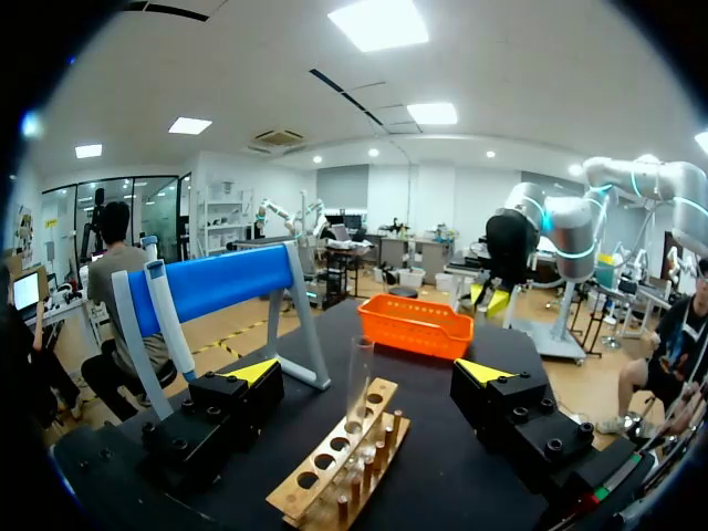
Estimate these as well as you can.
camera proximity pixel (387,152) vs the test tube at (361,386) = test tube at (361,386)
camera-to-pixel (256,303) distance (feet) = 9
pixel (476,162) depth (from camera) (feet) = 14
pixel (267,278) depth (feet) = 1
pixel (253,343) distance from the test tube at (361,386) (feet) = 7
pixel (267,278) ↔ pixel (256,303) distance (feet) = 9
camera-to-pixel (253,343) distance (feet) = 6
